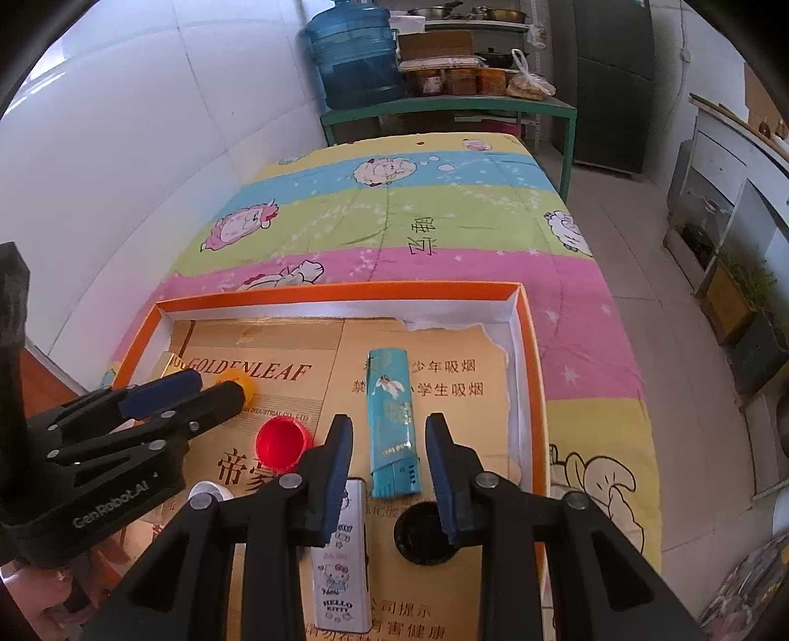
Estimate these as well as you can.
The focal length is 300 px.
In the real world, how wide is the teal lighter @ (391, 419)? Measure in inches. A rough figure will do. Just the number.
1
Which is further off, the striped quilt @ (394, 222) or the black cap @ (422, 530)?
striped quilt
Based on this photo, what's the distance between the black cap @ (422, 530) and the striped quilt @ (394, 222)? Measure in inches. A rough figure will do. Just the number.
10
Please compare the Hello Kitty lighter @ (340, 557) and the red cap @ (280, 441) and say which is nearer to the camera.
Hello Kitty lighter
